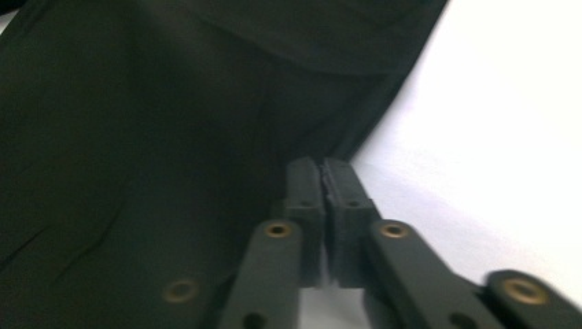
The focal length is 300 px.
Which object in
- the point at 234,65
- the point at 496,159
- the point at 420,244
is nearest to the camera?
the point at 420,244

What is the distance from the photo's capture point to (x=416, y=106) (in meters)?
0.146

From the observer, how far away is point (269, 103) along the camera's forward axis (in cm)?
16.1

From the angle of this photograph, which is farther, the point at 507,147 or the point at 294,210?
the point at 507,147

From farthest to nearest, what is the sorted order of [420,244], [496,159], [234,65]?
[234,65] > [496,159] > [420,244]

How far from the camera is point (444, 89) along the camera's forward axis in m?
0.153

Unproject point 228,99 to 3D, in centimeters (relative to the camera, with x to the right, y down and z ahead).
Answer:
(-3.4, -3.6, 16.4)

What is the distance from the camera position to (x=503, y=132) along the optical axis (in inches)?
5.50

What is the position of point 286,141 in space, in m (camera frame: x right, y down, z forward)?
(-0.002, -0.012, 0.150)

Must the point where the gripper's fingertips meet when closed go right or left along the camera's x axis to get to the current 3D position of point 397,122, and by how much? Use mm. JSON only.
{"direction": "right", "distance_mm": 42}

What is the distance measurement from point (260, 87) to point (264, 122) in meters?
0.022

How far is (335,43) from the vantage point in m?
0.168

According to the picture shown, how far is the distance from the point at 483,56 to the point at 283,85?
0.109m

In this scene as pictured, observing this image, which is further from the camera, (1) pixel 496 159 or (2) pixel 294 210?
(1) pixel 496 159

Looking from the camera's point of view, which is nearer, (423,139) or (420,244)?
(420,244)

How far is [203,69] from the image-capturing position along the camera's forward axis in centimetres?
17.1

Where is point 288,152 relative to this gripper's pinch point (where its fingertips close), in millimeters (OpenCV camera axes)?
(-9, -14, 34)

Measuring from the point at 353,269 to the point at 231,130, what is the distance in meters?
0.104

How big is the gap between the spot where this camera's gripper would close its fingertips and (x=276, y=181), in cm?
3.1

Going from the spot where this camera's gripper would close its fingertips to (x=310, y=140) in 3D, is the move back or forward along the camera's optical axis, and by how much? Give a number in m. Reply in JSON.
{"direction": "forward", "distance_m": 0.033}

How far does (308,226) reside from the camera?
7.7cm

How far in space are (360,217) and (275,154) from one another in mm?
79

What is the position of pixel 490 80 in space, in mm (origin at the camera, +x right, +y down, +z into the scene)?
(104, -44, 153)

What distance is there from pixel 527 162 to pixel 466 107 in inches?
1.44

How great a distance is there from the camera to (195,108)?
0.164m

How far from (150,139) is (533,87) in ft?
0.657

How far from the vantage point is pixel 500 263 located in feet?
0.379
